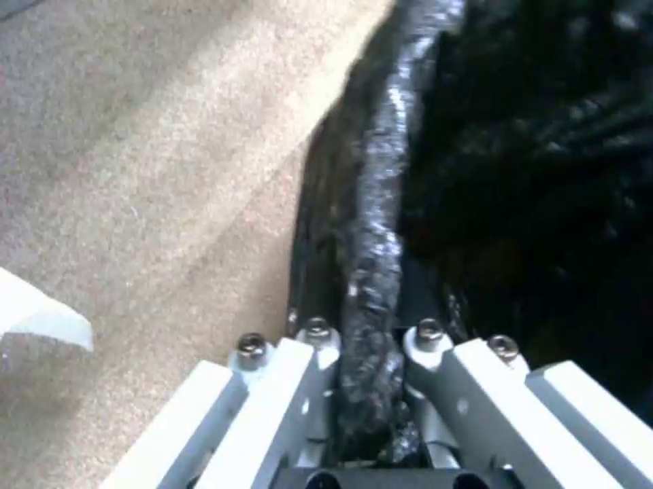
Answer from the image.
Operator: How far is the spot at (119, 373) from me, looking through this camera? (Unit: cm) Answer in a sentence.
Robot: The depth is 27.4 cm.
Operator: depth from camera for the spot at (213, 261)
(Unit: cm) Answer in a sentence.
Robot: It's 30.5 cm away.
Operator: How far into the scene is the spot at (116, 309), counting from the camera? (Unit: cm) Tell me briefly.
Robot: 28.7 cm from the camera.
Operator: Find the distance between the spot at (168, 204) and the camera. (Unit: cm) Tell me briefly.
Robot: Roughly 31.4 cm from the viewpoint.
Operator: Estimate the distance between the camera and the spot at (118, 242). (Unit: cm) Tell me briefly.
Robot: Roughly 30.0 cm from the viewpoint.
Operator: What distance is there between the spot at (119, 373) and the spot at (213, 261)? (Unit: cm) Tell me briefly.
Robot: 10.2 cm
